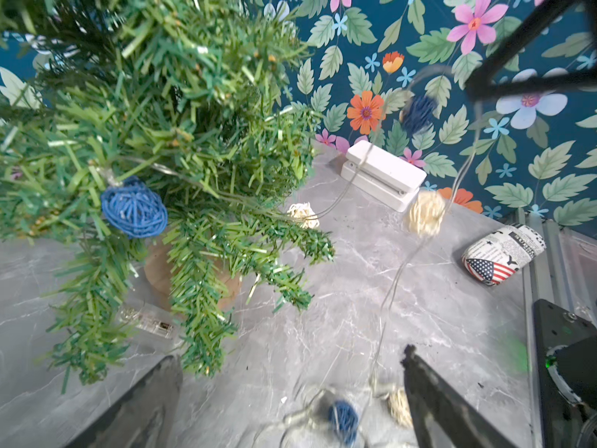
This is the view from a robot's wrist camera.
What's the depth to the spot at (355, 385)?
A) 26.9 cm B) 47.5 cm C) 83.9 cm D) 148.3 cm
A
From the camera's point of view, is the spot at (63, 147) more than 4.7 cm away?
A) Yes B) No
A
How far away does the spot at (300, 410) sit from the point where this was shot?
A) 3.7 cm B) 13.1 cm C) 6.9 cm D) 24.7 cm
D
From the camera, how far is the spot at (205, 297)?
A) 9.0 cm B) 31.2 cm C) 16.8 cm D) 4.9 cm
C
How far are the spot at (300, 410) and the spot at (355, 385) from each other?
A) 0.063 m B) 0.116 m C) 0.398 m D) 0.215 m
A
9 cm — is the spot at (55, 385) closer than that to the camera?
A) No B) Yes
A
